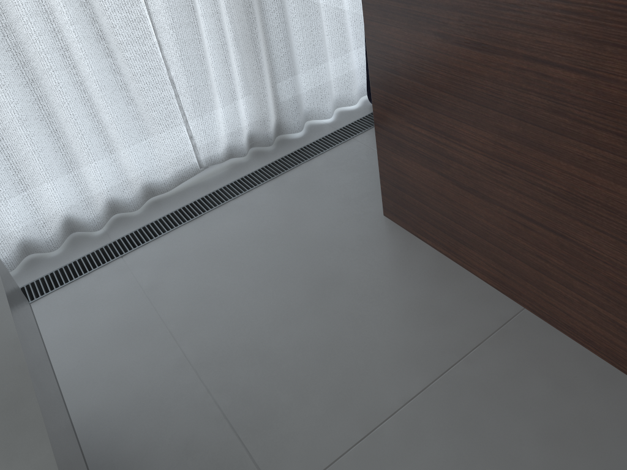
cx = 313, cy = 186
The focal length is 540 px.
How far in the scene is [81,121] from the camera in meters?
1.90

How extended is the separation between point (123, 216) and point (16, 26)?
2.58ft

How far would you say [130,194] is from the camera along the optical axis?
2077mm

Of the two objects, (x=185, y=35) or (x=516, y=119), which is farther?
(x=185, y=35)

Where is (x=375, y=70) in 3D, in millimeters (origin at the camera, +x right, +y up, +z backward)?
(177, 333, -1544)

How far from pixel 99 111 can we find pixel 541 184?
4.78 ft

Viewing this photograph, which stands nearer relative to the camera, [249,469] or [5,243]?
[249,469]

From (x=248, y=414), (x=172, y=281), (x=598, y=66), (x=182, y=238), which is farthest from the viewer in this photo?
(x=182, y=238)

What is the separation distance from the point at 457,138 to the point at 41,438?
109 centimetres

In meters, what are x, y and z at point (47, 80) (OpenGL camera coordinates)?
(-0.87, 0.35, -1.78)

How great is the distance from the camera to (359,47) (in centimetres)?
248

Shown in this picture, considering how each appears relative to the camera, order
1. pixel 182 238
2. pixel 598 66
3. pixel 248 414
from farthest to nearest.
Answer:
pixel 182 238
pixel 248 414
pixel 598 66

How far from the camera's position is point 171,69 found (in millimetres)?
1995

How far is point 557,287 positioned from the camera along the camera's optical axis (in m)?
1.33

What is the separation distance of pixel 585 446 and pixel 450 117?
2.61 feet

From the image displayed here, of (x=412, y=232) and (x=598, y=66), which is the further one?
(x=412, y=232)

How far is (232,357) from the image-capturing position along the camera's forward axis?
1483 millimetres

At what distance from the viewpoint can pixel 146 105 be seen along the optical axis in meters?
2.00

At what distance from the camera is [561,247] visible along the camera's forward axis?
1257 millimetres

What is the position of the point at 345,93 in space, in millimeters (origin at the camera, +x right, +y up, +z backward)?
(147, 436, -2522)

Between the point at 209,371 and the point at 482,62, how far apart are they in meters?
1.05

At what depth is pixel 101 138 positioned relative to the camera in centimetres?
193

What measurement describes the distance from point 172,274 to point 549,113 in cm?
126
